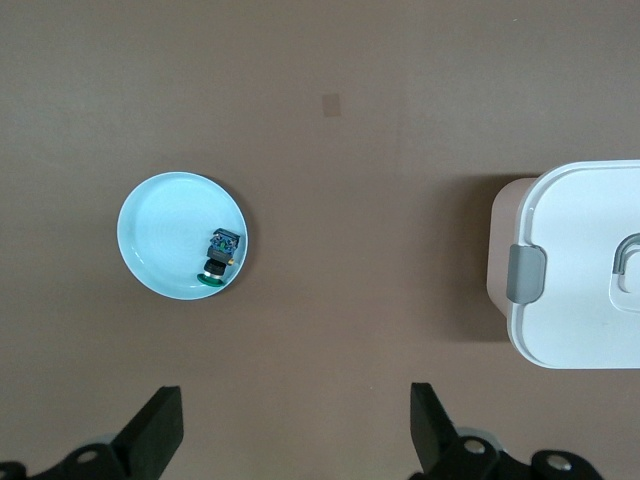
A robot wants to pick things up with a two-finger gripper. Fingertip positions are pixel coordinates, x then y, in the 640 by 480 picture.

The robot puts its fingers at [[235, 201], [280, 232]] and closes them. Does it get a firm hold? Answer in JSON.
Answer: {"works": false, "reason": "finger_hits_object"}

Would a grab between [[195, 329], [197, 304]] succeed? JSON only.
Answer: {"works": false, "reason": "misses"}

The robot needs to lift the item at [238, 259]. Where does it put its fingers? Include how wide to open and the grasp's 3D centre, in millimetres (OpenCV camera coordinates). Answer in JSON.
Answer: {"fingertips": [[200, 247], [248, 276]], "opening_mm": 80, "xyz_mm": [-144, 25, 565]}

